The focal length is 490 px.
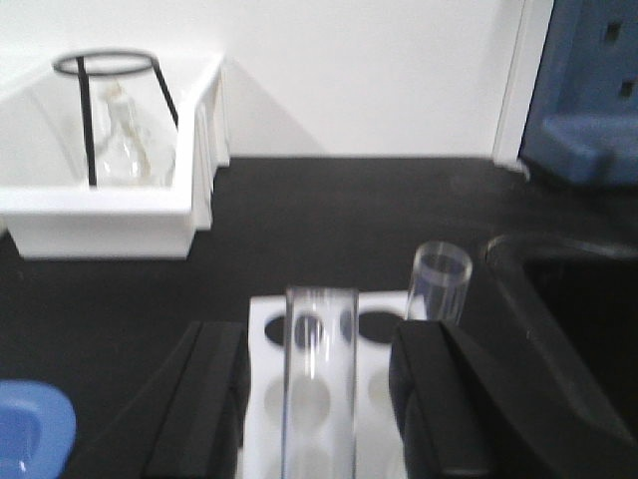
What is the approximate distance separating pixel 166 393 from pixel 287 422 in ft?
0.178

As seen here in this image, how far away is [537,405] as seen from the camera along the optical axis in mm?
76

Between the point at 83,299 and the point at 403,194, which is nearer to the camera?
the point at 83,299

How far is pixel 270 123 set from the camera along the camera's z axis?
0.566m

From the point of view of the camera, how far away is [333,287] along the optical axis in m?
0.370

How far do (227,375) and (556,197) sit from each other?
490 millimetres

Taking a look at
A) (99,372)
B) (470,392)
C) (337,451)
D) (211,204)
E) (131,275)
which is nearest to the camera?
(470,392)

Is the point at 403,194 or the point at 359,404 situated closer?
the point at 359,404

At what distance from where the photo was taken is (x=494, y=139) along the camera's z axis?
588 millimetres

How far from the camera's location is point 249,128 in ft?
1.863

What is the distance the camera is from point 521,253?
41.5 cm

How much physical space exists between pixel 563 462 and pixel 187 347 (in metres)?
0.068

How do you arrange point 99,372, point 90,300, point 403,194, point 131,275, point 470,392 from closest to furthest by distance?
point 470,392 → point 99,372 → point 90,300 → point 131,275 → point 403,194

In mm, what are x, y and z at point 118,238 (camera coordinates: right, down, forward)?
(-154, 10, 383)

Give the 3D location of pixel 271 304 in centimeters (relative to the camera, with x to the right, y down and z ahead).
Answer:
(-1.9, 3.3, 20.3)

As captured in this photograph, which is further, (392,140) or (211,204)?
(392,140)

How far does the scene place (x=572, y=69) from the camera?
0.524 metres

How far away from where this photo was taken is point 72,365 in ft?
0.977

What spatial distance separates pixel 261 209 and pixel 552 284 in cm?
26.3

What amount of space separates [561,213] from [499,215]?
0.198 feet

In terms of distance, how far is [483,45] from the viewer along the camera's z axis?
53.5 cm

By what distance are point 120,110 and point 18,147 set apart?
82mm

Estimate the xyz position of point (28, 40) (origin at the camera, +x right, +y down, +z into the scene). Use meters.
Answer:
(-0.297, -0.190, 0.511)
